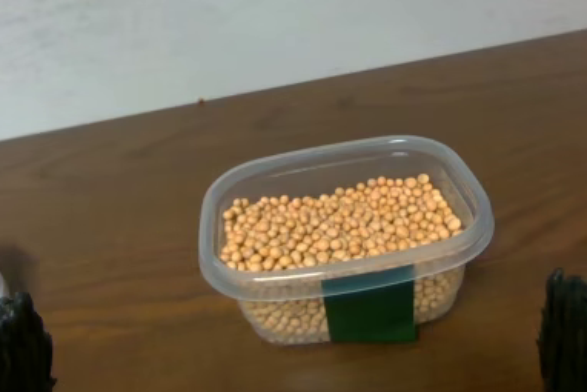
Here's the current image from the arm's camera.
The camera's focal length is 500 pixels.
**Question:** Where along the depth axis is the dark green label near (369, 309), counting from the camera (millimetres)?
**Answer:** 261

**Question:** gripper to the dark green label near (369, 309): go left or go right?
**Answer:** right

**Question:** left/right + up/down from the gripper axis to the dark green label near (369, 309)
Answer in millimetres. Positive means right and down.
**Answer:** [46, 109]

